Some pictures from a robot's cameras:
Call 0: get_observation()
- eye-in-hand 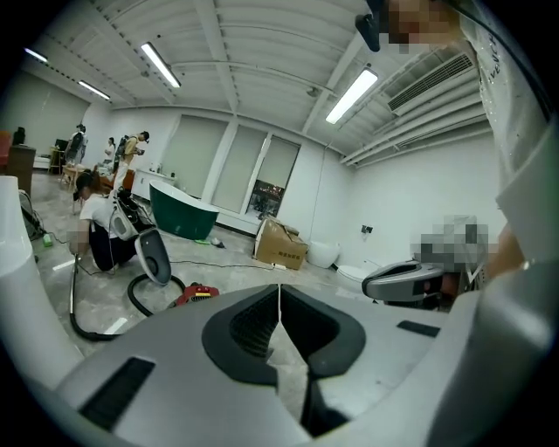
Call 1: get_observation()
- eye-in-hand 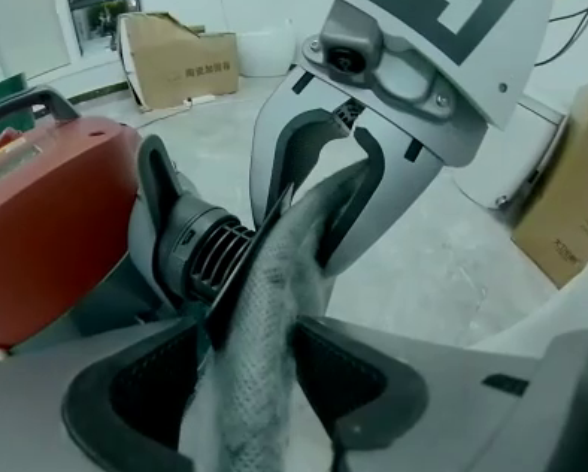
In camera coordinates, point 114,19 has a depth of 1.19 meters.
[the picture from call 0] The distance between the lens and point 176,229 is 1.65 meters.
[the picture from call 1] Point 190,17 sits 1.56 meters from the camera.
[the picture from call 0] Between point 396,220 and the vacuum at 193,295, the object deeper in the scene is point 396,220.
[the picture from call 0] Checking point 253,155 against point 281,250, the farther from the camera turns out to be point 253,155.
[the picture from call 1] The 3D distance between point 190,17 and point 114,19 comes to 0.83 meters.
